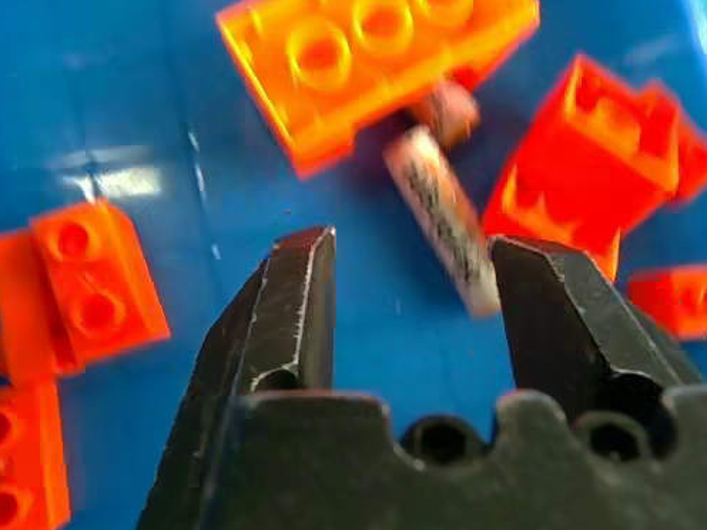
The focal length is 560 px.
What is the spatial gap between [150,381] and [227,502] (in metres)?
0.092

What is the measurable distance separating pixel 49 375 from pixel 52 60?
0.080 metres

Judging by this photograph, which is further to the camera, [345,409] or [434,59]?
[434,59]

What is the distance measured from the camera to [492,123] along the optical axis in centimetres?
15.1

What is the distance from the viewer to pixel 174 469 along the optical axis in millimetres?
66

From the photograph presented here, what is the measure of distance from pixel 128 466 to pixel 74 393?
0.021 metres

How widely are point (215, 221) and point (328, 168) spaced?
0.104 ft

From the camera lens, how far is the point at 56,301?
0.395ft

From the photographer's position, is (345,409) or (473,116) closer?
(345,409)

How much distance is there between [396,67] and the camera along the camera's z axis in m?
0.121

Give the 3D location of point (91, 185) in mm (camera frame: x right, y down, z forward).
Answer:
(-64, -20, 140)

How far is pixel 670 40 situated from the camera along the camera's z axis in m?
0.152

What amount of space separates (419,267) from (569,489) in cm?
9.6

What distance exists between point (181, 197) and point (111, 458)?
0.208ft

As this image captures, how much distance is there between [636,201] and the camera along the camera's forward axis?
0.126m

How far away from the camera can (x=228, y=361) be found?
0.072 metres

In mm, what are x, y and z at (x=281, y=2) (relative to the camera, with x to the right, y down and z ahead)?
(-15, -57, 119)

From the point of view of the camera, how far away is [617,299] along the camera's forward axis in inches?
3.07

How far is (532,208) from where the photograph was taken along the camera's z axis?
0.440 ft

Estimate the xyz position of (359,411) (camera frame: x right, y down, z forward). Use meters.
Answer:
(0.001, 0.016, 0.062)

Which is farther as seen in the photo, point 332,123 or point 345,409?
point 332,123
